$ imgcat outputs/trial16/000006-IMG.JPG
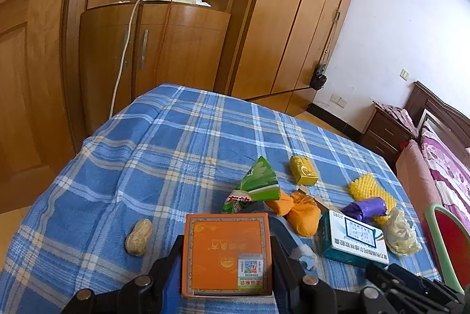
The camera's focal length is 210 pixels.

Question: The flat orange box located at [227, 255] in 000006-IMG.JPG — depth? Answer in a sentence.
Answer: Judging by eye, the flat orange box located at [227, 255] in 000006-IMG.JPG is 97 millimetres from the camera.

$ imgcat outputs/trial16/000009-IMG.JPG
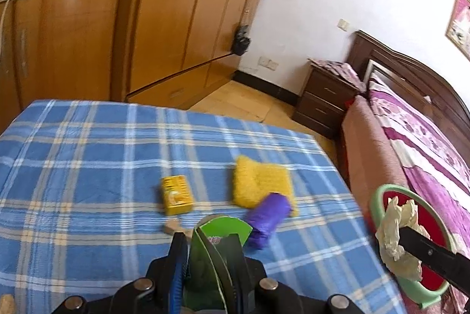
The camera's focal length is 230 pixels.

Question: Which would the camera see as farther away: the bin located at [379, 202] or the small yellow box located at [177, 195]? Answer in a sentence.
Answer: Out of the bin located at [379, 202] and the small yellow box located at [177, 195], the one further from the camera is the bin.

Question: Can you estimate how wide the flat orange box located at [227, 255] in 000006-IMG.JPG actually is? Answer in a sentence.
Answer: Side to side, the width of the flat orange box located at [227, 255] in 000006-IMG.JPG is about 43 millimetres.

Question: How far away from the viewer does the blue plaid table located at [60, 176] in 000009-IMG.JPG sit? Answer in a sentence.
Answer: From the lens, the blue plaid table located at [60, 176] in 000009-IMG.JPG is about 232 millimetres away.

